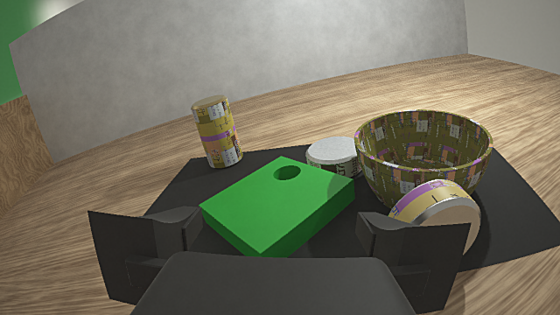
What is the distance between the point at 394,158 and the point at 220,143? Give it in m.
0.283 meters.
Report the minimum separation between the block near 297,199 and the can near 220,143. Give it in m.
0.100 meters.
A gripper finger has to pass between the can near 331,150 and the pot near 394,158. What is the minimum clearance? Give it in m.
0.011 meters.
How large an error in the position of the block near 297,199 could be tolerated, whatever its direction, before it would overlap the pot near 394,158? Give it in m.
0.014 meters.
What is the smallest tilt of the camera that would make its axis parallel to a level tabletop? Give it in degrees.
26 deg.
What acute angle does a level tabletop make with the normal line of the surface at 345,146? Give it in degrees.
90 deg.
